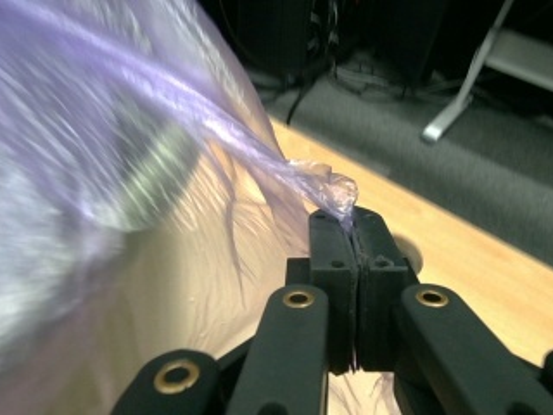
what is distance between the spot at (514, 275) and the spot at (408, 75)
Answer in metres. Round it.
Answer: 1.5 m
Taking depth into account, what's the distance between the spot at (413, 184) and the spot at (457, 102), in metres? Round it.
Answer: 0.6 m
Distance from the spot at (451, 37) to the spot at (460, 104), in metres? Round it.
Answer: 0.3 m
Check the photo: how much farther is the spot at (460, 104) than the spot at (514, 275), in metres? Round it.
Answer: 1.3 m
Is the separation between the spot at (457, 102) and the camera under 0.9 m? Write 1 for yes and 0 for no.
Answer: 0
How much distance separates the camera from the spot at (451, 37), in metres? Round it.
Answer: 1.5 m
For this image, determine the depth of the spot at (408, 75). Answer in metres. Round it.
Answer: 1.6 m
